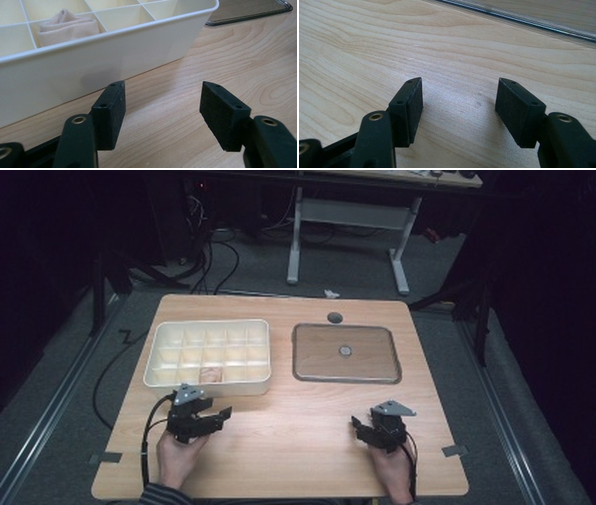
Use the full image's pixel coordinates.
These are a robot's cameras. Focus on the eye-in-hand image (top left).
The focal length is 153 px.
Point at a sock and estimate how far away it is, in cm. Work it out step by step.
Position in the image: (66, 26)
Endpoints: (39, 31), (91, 18)
Apparent size = √((91 − 39)² + (31 − 18)²) = 54 px
True size ≈ 4.4 cm
Distance from the camera = focal length × true size ÷ apparent size = 153 × 4.4 ÷ 54 = 12.5 cm
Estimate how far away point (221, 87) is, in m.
0.089
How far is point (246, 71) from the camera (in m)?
0.222
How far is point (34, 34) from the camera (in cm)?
13.5
